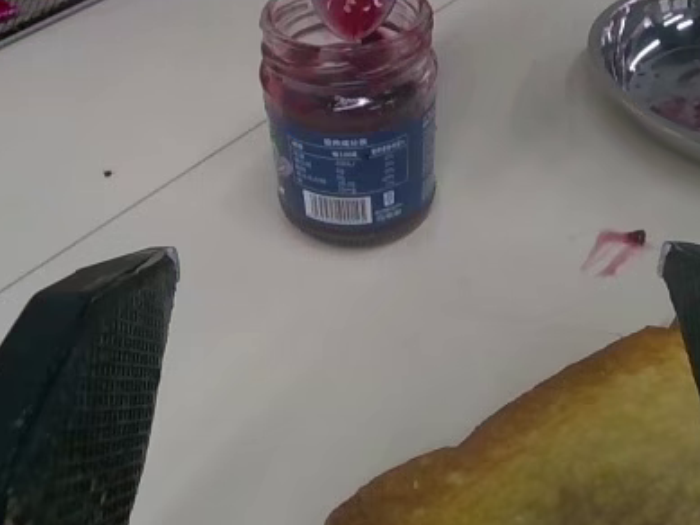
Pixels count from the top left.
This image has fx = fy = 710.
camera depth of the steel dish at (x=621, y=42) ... 302 mm
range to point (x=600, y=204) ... 261 mm
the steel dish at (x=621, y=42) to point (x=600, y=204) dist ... 89 mm
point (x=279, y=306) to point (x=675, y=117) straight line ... 175 mm
